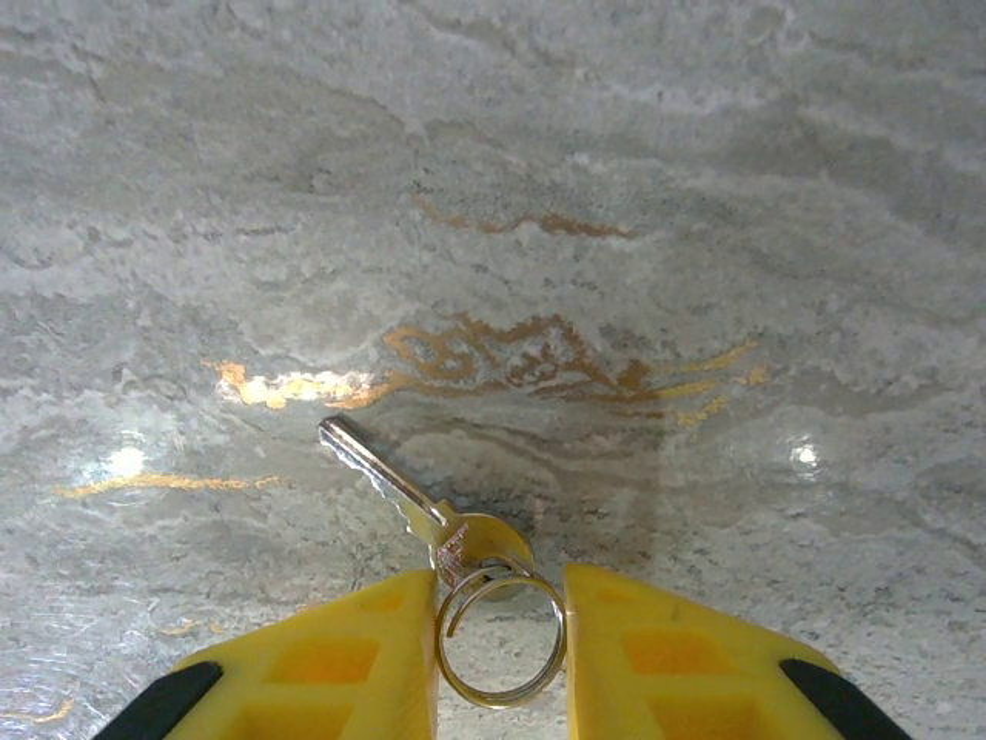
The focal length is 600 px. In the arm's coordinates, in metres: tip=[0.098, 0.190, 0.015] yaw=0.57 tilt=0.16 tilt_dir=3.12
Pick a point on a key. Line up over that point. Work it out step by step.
Key: at (467, 543)
Where the gripper would land: (501, 598)
Gap right in the image ≈ -0.005 m
Gap up in the image ≈ 0.008 m
Image right, in the arm's axes = (cos(yaw), sin(yaw)) = (cos(0.57), sin(0.57)) = (0.842, 0.540)
Image up, in the arm's axes = (-sin(yaw), cos(yaw)) = (-0.540, 0.842)
Move = gap right × image right + gap up × image up = -0.005 × (0.842, 0.540) + 0.008 × (-0.540, 0.842) = (-0.009, 0.004) m
Target = tip + move = (0.098, 0.190) + (-0.009, 0.004) = (0.089, 0.194) m
Distance to move = √((-0.009)² + 0.004²) = 0.010 m
Already lined up (within 0.02 m)? 0.010 < 0.02, so yes
